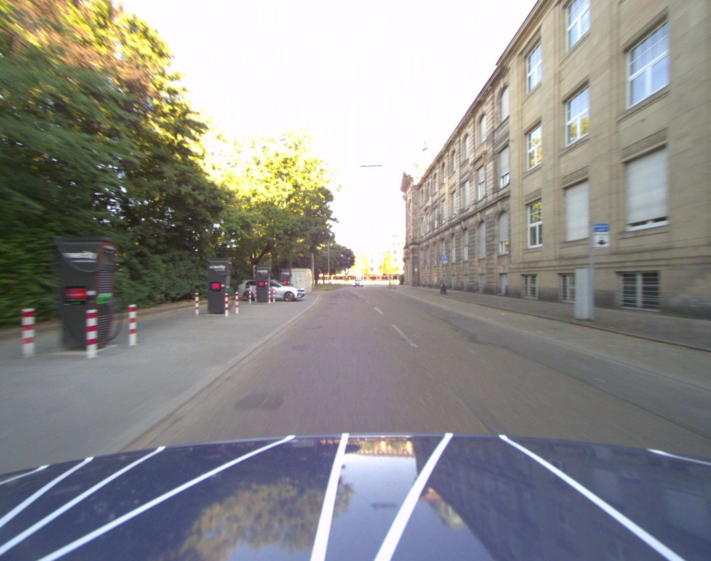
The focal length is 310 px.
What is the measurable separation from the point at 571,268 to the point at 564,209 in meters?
3.05

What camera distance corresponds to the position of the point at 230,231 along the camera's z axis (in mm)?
18246

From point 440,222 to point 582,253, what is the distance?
76.7 ft

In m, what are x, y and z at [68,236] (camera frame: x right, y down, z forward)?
(-9.40, -1.43, 9.69)

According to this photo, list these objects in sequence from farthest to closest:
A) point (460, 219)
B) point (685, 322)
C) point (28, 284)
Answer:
1. point (460, 219)
2. point (685, 322)
3. point (28, 284)

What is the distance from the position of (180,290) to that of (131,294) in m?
3.57

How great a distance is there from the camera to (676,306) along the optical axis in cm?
981

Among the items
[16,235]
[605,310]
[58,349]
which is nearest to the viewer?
[58,349]

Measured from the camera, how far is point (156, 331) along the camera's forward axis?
920 centimetres

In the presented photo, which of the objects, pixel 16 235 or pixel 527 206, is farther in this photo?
pixel 527 206

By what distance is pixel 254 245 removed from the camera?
2733 centimetres

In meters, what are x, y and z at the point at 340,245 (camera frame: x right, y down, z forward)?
(-3.51, -8.08, 69.57)

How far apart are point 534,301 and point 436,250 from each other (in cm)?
2079

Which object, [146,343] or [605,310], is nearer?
[146,343]

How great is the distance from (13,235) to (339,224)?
2478cm

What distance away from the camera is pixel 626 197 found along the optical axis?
12.0 meters

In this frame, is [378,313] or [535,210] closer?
[378,313]

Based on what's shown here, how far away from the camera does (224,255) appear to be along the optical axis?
21.5m

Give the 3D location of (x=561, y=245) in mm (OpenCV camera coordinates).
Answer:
(10088, -1745, 15402)

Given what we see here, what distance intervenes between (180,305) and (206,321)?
5.48 meters

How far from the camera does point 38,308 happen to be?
8366 millimetres

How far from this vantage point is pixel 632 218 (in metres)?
11.8

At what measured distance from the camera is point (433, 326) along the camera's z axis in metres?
10.9
